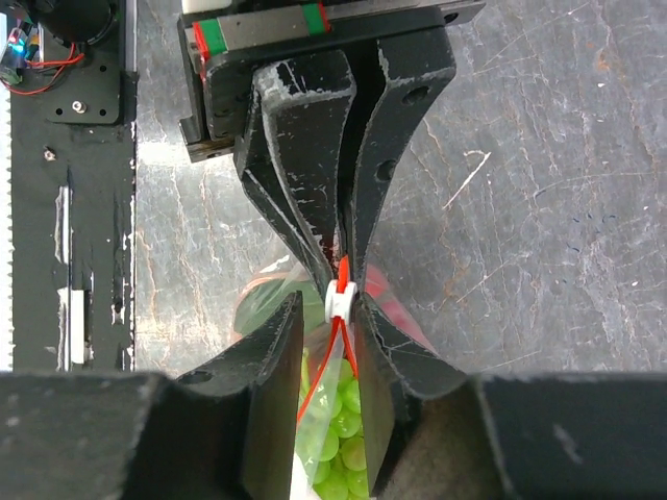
Prompt: What depth would a depth sensor at the camera report for the point at (x=391, y=26)?
A. 75.9 centimeters
B. 38.0 centimeters
C. 19.0 centimeters
D. 9.5 centimeters
Response: D

Prompt: Find the distance between the point at (x=276, y=54) and the camera.
A. 12.9 centimeters
B. 8.8 centimeters
Response: B

Prompt: How far does the camera sit from the point at (x=578, y=164)?
A. 10.3 centimeters
B. 19.8 centimeters
C. 72.5 centimeters
D. 37.9 centimeters
Response: D

Prompt: Estimate how far from the lens the point at (x=660, y=116) is.
A. 37.7 centimeters
B. 118.4 centimeters
C. 66.9 centimeters
D. 209.8 centimeters
Response: A

Prompt: Any idea how far the point at (x=186, y=228) is from the point at (x=486, y=129)?
A. 51.1 centimeters
B. 17.1 centimeters
C. 29.5 centimeters
Response: C

Prompt: Calculate the distance from the point at (x=660, y=116) to the point at (x=566, y=72).
A. 40.3 centimeters
B. 9.7 centimeters
C. 19.8 centimeters
D. 82.0 centimeters
Response: B

Prompt: What's the as-the-crow-flies distance from the point at (x=276, y=54) to the point at (x=578, y=164)?
A. 38.1 centimeters
B. 9.2 centimeters
C. 18.7 centimeters
Response: A

